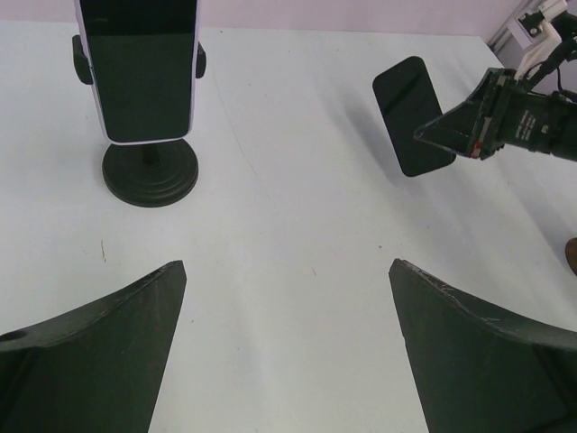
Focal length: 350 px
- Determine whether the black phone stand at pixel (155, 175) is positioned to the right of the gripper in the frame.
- No.
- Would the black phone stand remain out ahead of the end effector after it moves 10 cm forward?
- Yes.
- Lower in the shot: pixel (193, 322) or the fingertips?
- Pixel (193, 322).
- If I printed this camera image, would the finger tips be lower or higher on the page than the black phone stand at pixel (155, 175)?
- Lower.
